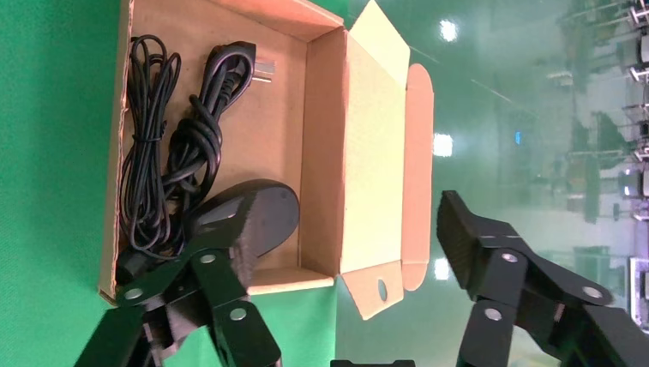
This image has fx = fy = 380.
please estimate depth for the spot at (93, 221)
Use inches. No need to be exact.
~10 in
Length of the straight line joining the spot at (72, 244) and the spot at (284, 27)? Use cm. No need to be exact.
~26 cm
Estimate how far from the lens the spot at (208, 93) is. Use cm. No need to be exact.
~29 cm
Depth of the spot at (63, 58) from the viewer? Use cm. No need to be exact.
~26 cm
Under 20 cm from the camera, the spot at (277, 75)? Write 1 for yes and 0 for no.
0
